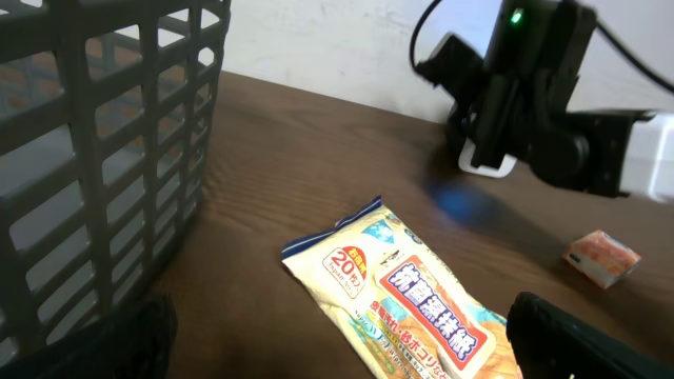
jaw tips to the yellow snack packet seen at (411, 294) forward along the gripper's pointing direction:
0.134 m
the yellow snack packet seen at (411, 294) left or right of hand:
Right
